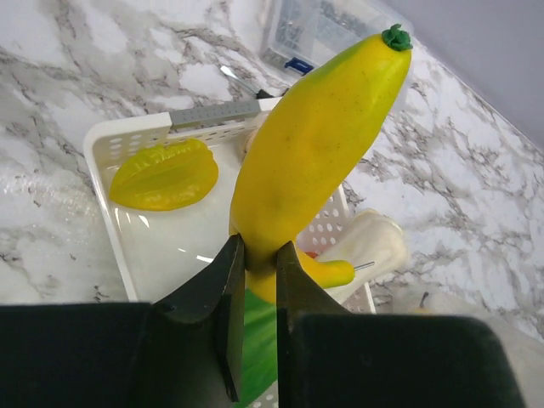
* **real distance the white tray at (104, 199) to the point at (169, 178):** 62 mm
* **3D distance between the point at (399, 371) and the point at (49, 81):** 357 mm
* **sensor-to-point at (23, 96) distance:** 280 mm
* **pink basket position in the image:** pink basket not visible
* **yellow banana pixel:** (319, 144)
